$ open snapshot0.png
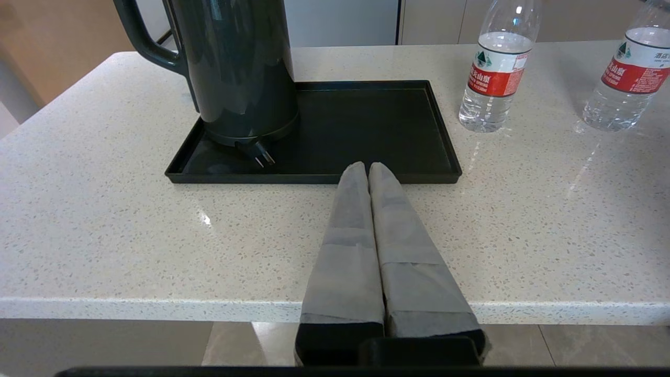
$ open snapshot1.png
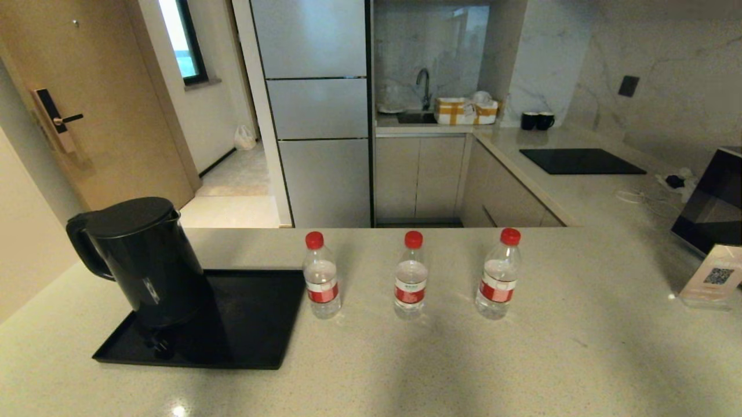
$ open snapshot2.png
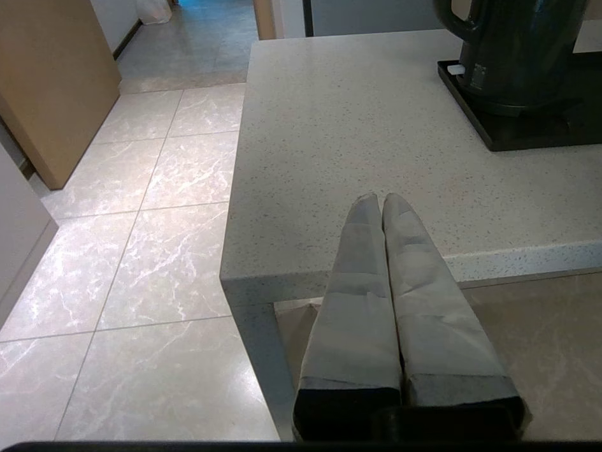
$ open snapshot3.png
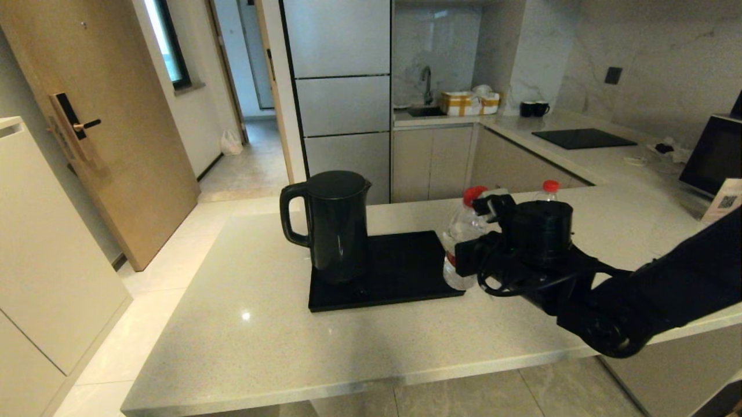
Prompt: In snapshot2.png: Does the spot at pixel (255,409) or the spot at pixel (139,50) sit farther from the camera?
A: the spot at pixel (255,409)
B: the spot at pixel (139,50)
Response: B

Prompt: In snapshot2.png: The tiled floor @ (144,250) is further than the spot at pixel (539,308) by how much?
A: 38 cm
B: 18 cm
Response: A

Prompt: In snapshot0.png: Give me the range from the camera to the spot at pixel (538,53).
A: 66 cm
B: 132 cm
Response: A

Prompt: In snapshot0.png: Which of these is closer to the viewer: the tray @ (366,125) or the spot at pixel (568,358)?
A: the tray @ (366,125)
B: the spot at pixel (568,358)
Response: A

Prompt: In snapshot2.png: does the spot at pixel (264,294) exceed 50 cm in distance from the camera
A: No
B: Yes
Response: A

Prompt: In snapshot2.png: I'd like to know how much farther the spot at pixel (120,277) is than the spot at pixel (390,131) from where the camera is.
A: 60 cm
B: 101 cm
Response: B

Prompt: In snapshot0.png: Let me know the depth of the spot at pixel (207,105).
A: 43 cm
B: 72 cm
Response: A

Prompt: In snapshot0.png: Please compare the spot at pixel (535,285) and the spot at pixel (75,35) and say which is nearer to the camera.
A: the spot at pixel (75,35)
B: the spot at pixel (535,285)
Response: B

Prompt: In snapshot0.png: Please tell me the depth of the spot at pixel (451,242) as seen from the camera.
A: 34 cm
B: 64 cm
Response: A

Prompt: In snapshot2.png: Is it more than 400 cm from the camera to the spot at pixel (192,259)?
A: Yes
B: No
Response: B

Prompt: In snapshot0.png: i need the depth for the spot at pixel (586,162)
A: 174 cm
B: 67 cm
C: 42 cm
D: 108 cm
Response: C

